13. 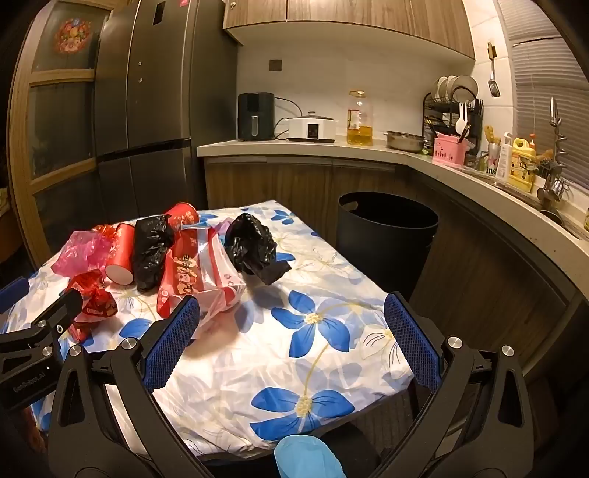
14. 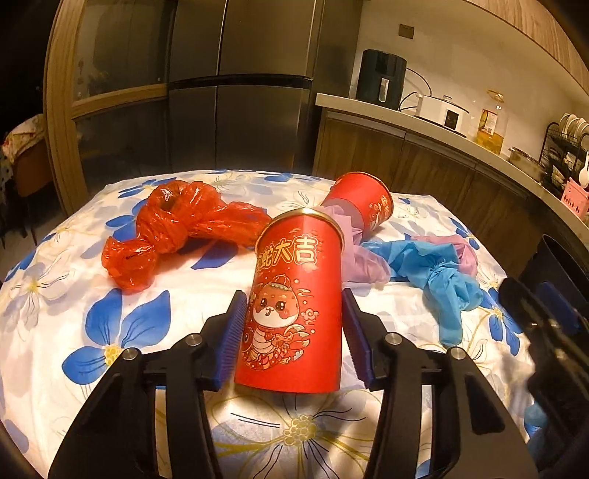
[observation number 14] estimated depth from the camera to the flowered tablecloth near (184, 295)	152 mm.
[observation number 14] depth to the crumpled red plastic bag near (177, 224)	156 mm.
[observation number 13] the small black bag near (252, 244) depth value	336 mm.
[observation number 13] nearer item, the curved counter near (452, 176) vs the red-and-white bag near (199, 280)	The red-and-white bag.
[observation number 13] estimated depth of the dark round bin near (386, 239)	356 mm.
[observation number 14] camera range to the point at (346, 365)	130 mm.
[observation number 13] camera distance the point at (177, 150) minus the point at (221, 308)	631 mm.
